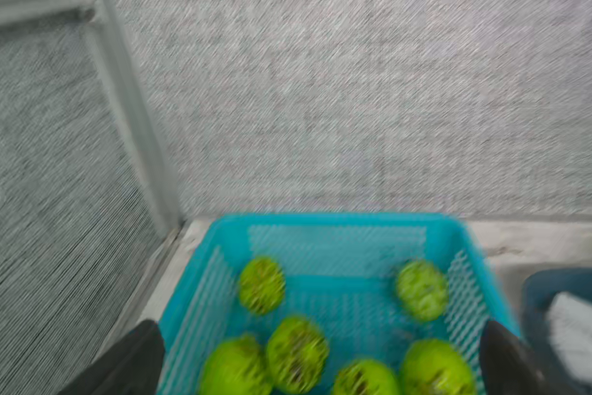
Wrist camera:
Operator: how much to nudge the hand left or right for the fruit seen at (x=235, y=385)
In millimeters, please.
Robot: left 74 mm
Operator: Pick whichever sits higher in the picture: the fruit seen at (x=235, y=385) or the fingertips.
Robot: the fingertips
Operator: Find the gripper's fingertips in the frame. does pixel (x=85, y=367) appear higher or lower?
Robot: lower
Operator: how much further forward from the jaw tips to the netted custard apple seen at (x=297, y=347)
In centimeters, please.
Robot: ~16 cm
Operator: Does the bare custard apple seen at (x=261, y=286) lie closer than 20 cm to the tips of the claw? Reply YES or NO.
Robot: NO
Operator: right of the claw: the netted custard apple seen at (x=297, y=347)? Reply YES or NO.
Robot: NO
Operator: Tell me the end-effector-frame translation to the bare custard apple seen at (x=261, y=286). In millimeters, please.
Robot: left 65 mm, then down 246 mm, then forward 238 mm
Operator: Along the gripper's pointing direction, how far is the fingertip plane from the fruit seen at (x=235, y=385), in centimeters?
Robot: ~12 cm
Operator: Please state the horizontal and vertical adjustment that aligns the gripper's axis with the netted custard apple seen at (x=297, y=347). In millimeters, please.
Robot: left 16 mm, then down 237 mm
